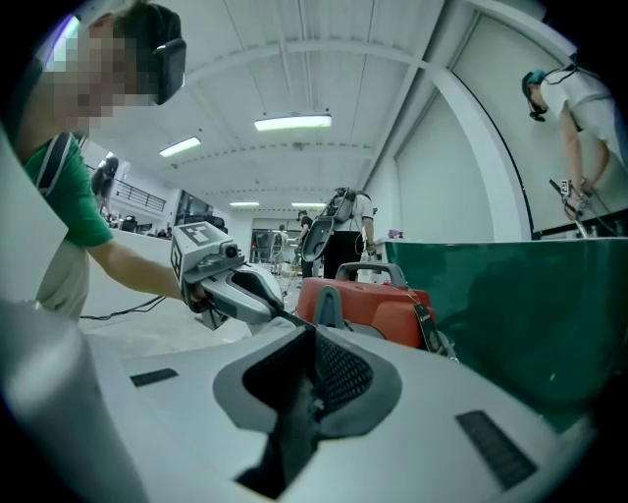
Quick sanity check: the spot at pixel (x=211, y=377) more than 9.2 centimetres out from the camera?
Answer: no
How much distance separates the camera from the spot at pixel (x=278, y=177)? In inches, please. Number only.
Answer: 157.0
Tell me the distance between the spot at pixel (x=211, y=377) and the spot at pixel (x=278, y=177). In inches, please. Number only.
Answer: 183.2
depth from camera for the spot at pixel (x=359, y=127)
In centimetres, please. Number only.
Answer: 209.3
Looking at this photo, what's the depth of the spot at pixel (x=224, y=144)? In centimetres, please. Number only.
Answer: 253.8
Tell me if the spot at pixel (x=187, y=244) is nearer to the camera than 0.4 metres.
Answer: yes
